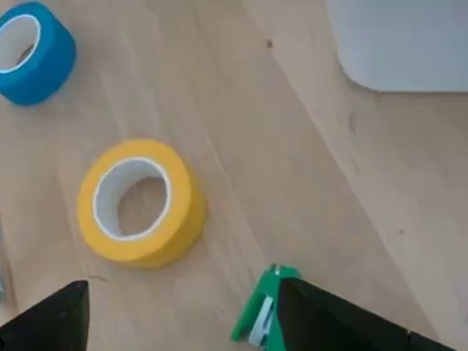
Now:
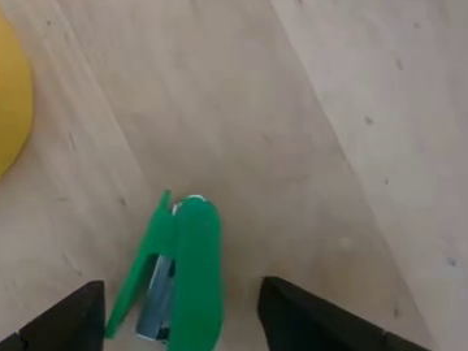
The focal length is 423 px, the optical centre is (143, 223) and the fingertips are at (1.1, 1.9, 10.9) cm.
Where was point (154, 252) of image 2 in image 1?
[263, 294]
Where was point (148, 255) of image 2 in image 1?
[260, 295]
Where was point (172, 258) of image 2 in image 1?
[273, 298]
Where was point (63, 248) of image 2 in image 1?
[213, 294]
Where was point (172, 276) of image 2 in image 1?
[272, 309]
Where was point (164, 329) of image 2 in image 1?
[264, 340]
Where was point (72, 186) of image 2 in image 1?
[222, 260]
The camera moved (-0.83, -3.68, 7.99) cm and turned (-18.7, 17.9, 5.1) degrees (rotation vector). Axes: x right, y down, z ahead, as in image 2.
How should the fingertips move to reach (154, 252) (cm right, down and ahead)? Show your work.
Match in image 1: (263, 294)
Lens distortion: small
With the camera's turn undone = (263, 294) rotated by (18.7, -17.9, -5.1) degrees = (126, 149)
Disparity in y = 149 - 252 = -103 px
Pixels from centre = 149 - 223 = -74 px
Depth = (focal length * move down - pixels from centre * move ahead) / disparity = (423 * (-3.68) - (-74) * 7.99) / (-103) = (-1556.64 - (-591.26)) / (-103) = -965.38 / (-103) = 9.4 cm
Right of the camera = (x - centre x) * depth / focal length = (154 - 143) * 9.4 / 423 = 0.2 cm
Down from the camera = (y - centre y) * depth / focal length = (252 - 223) * 9.4 / 423 = 0.6 cm
Offset = (right, down, depth) - fingertips = (0.2, 0.6, 9.4) - (1.1, 1.9, 10.9) = (-0.9, -1.3, -1.5) cm
Would closing now pinch that exact spot? maybe
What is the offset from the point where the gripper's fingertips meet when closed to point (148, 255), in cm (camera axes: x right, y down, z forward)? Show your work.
Match in image 1: (260, 295)
Lens distortion: small
With the camera's turn undone = (260, 295) rotated by (18.7, -17.9, -5.1) degrees = (124, 150)
Disparity in y = 150 - 255 = -105 px
Pixels from centre = 150 - 223 = -73 px
Depth = (focal length * move down - pixels from centre * move ahead) / disparity = (423 * (-3.68) - (-73) * 7.99) / (-105) = (-1556.64 - (-583.27)) / (-105) = -973.37 / (-105) = 9.3 cm
Right of the camera = (x - centre x) * depth / focal length = (148 - 143) * 9.3 / 423 = 0.1 cm
Down from the camera = (y - centre y) * depth / focal length = (255 - 223) * 9.3 / 423 = 0.7 cm
Offset = (right, down, depth) - fingertips = (0.1, 0.7, 9.3) - (1.1, 1.9, 10.9) = (-1.0, -1.2, -1.6) cm
Would closing now pinch that exact spot? maybe
